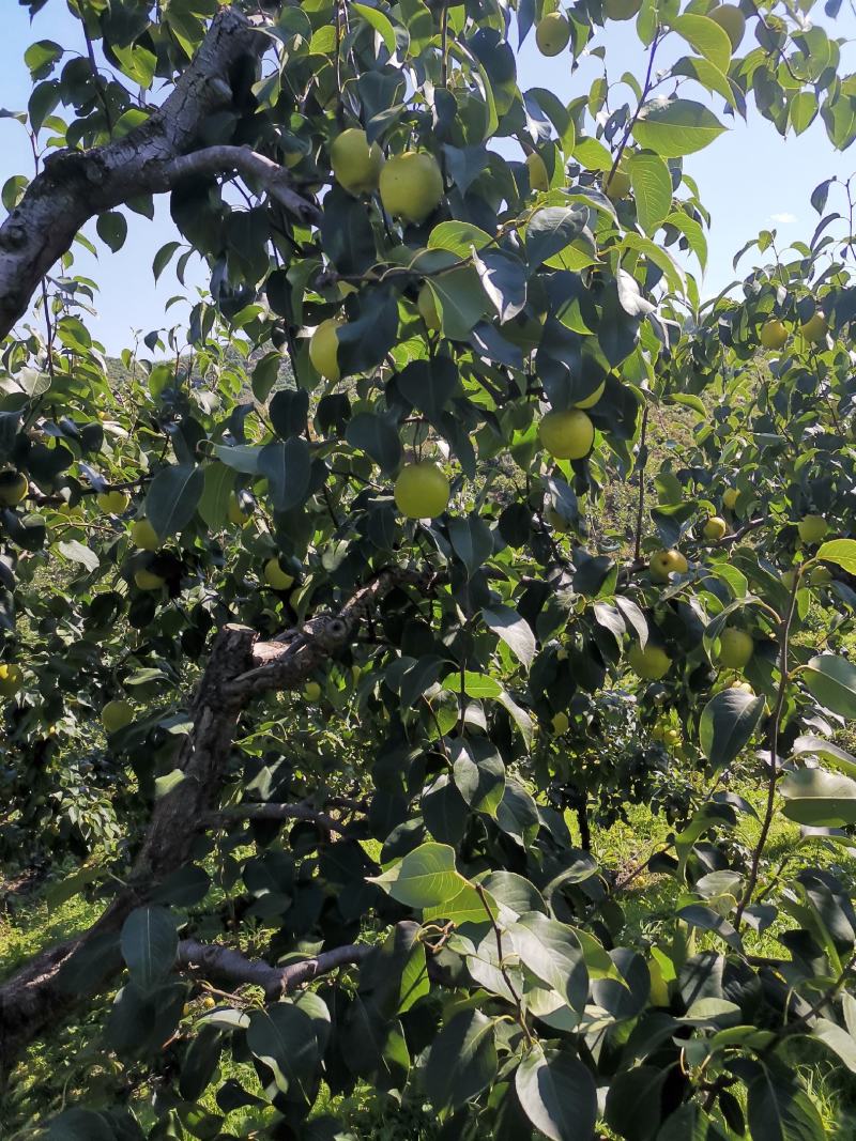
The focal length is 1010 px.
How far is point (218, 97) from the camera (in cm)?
110.1
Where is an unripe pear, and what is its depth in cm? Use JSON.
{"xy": [411, 186], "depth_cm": 91.5}
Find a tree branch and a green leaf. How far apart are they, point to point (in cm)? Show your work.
Tree branch: at (319, 637), depth ≈ 128.1 cm
Green leaf: at (552, 956), depth ≈ 75.1 cm
Offset across the image ≈ 30.6 cm
Depth offset = 128.1 − 75.1 = 53.0 cm
Distance = √(offset across the image² + depth offset²) = √(30.6² + 53.0²) = 61.2 cm
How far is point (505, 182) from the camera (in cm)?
94.4
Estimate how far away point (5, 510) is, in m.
1.56
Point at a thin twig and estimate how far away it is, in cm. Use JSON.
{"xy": [772, 752], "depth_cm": 91.3}
